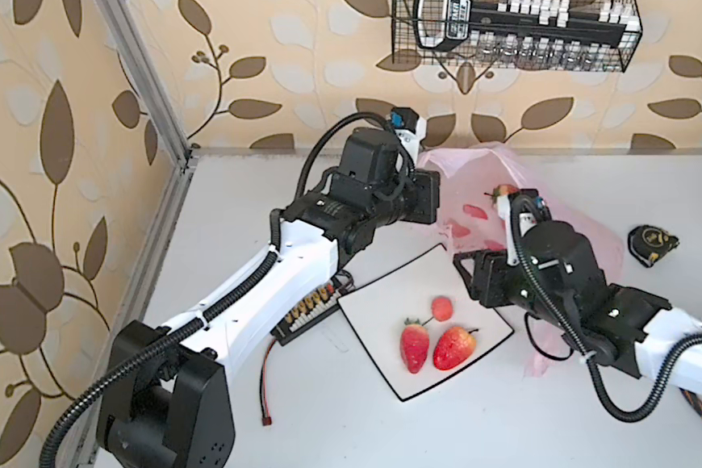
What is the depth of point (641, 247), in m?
1.052
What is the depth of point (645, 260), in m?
1.052
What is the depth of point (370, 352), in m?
0.935
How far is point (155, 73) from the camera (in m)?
1.124
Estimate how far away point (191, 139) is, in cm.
125.8
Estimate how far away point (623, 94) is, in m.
1.153
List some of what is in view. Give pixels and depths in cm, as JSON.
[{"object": "black tape measure", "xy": [648, 243], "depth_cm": 104.5}, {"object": "black socket set tool", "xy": [446, 11], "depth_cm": 85.6}, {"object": "black connector board with wires", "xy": [323, 303], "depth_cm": 99.7}]
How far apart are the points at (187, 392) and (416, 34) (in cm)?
62.5
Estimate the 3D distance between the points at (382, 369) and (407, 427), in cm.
9.4
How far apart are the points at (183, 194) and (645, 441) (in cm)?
94.3
